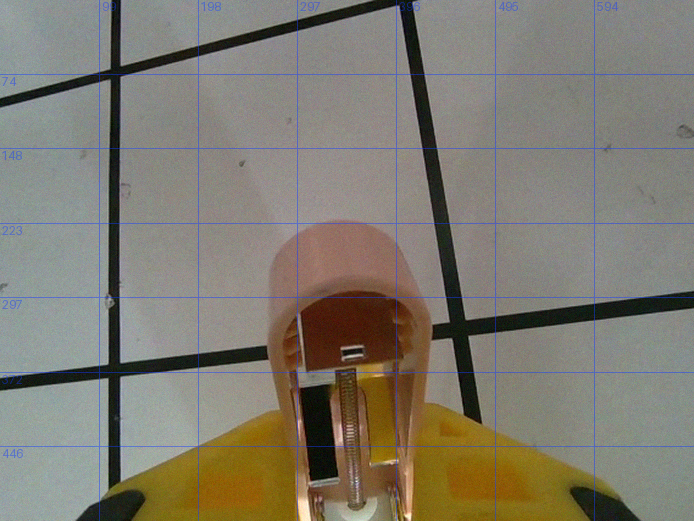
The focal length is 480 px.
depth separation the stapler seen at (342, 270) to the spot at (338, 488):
23 mm
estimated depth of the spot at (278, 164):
143 mm
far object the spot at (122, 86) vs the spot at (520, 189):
The spot at (122, 86)
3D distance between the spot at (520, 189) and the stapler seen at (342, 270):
85 mm
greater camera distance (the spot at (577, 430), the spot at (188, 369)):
The spot at (188, 369)
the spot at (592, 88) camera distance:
128 mm
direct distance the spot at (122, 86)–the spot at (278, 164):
67 mm
